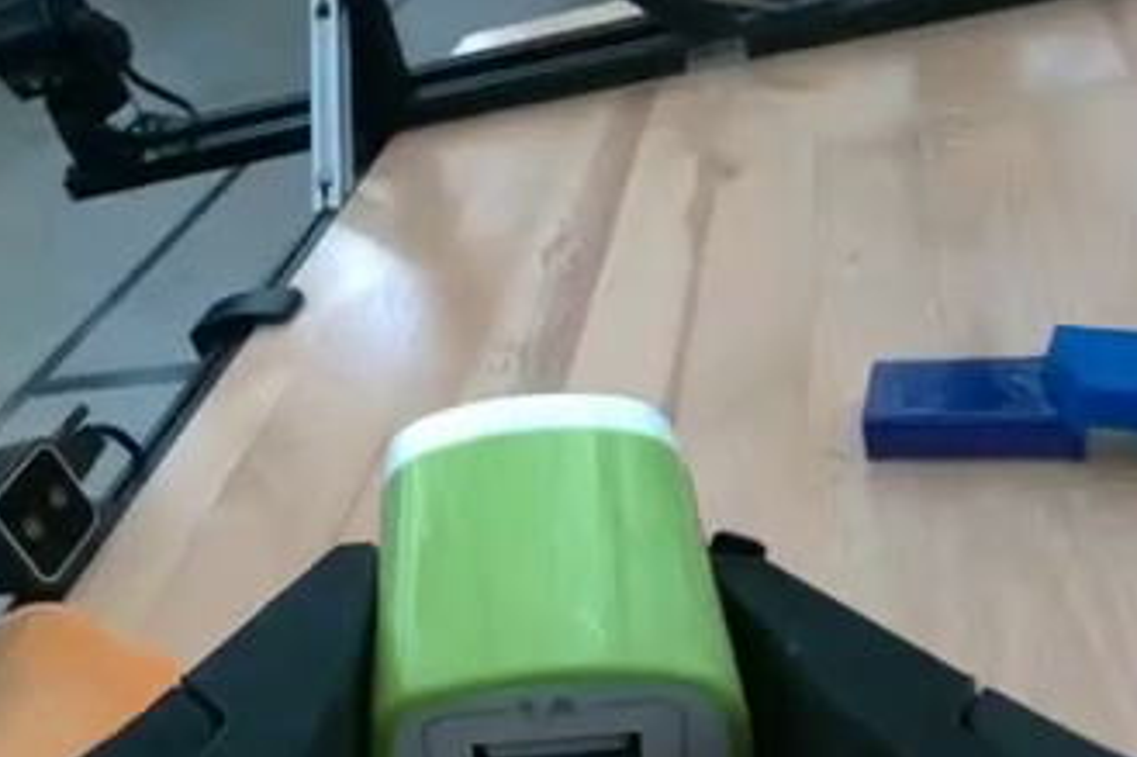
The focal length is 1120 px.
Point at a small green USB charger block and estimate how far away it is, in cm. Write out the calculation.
Pixel: (565, 734)
Endpoints: (378, 649), (730, 649)
Size in the image = 730 − 378 = 352 px
True size ≈ 2.6 cm
Distance from the camera = focal length × true size ÷ size in the image = 1120 × 2.6 ÷ 352 = 8.3 cm
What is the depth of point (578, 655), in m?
0.079
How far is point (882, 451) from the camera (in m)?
0.353
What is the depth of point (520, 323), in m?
0.502
